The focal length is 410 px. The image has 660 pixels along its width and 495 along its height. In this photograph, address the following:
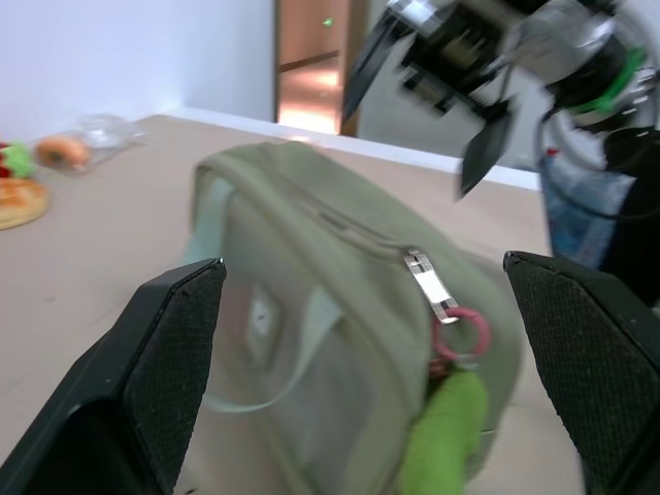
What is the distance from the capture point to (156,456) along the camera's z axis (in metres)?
0.063

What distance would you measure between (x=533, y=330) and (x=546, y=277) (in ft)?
0.043

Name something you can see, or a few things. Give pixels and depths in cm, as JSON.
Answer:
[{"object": "pink link", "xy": [460, 335], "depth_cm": 17.0}]

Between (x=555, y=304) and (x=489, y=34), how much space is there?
0.230 meters

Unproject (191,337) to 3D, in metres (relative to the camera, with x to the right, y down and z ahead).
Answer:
(-0.027, 0.018, 0.078)

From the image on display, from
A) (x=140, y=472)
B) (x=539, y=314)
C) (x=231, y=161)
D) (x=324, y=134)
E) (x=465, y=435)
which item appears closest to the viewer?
(x=140, y=472)

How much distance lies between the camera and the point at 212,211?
0.777ft

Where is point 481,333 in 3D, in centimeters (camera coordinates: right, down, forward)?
(6.3, 3.6, 17.1)

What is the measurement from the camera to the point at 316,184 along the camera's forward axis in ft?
0.758

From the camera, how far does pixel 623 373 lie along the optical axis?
0.206 ft

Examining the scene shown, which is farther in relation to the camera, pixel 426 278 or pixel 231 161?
pixel 231 161

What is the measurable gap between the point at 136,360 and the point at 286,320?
146mm

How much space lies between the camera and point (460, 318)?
0.170 m

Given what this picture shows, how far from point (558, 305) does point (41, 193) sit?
1.933 feet

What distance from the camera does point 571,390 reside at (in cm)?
7.5

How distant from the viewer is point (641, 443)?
6.2cm

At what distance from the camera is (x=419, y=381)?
0.507 feet

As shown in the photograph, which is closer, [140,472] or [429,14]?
[140,472]
